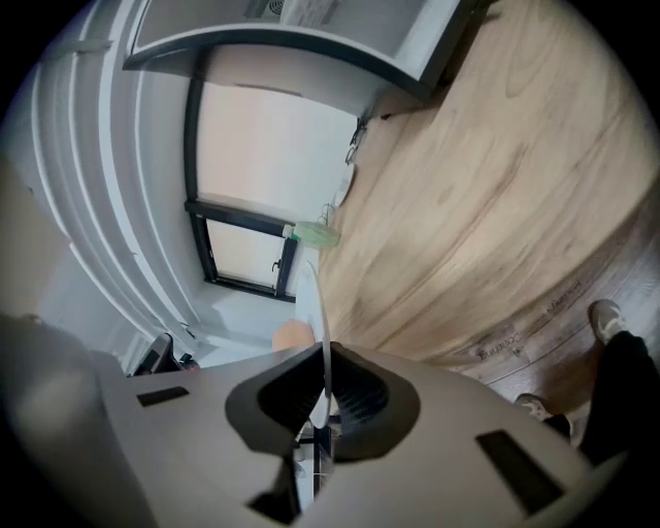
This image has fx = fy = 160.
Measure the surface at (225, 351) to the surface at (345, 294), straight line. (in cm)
238.8 cm
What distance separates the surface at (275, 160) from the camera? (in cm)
82.6 cm
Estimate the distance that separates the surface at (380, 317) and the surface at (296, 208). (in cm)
104.2 cm
